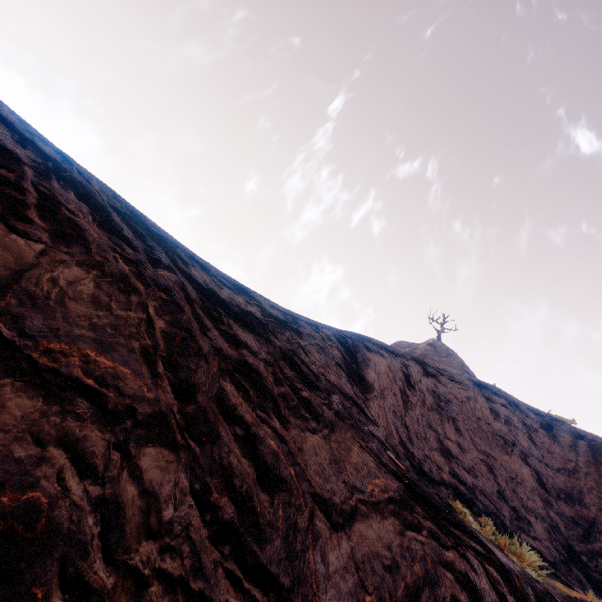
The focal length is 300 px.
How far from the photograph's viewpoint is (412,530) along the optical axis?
9.77 feet

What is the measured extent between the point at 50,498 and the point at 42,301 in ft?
3.50

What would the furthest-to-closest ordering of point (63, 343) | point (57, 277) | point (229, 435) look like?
point (229, 435), point (57, 277), point (63, 343)

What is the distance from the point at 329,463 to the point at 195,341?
71.0 inches

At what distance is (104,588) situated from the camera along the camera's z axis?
114cm

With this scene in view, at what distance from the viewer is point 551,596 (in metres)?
4.29

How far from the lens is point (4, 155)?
2.30 metres

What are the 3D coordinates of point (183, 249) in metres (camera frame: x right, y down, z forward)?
(-1.83, -0.80, 4.70)

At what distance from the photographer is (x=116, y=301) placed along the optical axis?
7.38 ft

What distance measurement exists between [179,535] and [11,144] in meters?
3.22

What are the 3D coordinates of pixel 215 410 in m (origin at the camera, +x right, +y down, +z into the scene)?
(-0.67, 0.86, 2.38)

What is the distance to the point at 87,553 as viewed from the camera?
3.83 ft

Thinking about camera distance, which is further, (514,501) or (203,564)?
(514,501)

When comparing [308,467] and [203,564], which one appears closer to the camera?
[203,564]

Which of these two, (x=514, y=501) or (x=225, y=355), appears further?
(x=514, y=501)

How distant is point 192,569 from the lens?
1.46 meters

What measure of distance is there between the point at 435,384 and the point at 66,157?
36.6ft

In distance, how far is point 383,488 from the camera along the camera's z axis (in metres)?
3.29

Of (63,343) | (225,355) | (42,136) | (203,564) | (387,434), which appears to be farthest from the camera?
(387,434)

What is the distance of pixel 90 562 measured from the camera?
116 cm

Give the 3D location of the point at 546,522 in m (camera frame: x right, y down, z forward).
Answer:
(6.82, 6.17, 8.38)

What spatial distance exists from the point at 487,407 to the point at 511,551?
6.70 m

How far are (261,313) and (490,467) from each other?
28.7 feet
